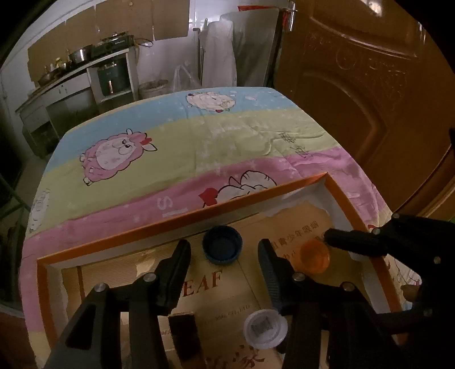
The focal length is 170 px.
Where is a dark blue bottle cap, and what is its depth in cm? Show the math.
Location: (222, 245)
Edge pixels: (203, 249), (242, 241)
Size in pixels = sqrt((242 - 203)^2 + (249 - 241)^2) = 40 px
Actual size: about 3.1 cm
Depth = focal length * actual size / size in pixels = 170 * 3.1 / 40 = 13.2 cm
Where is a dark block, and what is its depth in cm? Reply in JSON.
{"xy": [185, 329], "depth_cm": 8.2}
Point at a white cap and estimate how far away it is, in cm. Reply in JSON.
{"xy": [265, 328], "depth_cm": 9.5}
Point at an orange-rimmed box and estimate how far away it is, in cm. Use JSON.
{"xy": [143, 230], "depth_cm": 11.2}
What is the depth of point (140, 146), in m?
0.212
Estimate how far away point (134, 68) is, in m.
1.031
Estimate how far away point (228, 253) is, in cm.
13.4
